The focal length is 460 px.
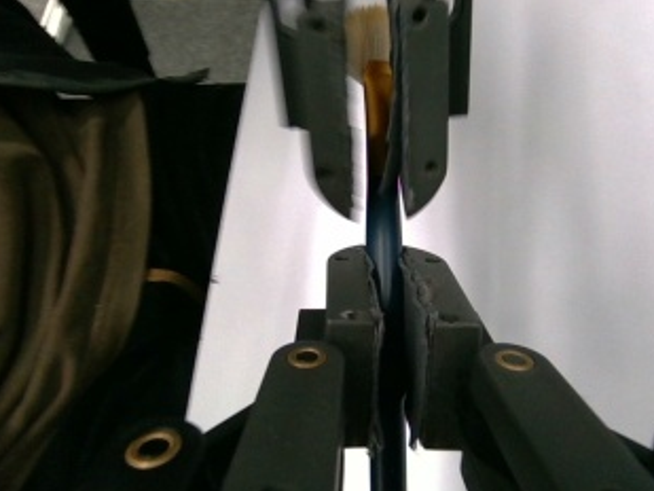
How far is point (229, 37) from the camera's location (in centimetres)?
101.8

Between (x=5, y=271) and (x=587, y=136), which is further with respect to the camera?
(x=5, y=271)

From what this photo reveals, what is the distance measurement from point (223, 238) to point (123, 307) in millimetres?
137

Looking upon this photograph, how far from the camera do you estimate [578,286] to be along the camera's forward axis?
0.185 meters

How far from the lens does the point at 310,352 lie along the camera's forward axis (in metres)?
0.070

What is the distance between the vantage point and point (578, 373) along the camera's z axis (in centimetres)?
17.3

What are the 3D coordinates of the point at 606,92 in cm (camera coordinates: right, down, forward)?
(13.2, -7.2, 21.3)

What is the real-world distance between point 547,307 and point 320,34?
15.0 centimetres

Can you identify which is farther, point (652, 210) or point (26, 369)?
point (26, 369)

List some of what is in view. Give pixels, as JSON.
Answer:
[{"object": "dark blue handle", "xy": [382, 221]}]

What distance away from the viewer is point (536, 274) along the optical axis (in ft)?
0.619

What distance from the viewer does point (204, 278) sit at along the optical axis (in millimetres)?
345

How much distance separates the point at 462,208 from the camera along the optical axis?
203 millimetres

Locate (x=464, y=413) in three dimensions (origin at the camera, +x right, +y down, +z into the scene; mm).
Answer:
(22, 27, 74)

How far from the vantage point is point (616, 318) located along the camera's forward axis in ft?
0.586

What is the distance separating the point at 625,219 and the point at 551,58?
0.291 ft

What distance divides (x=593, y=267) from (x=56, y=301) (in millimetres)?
294

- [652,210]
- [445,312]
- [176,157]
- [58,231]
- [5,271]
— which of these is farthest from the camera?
[176,157]
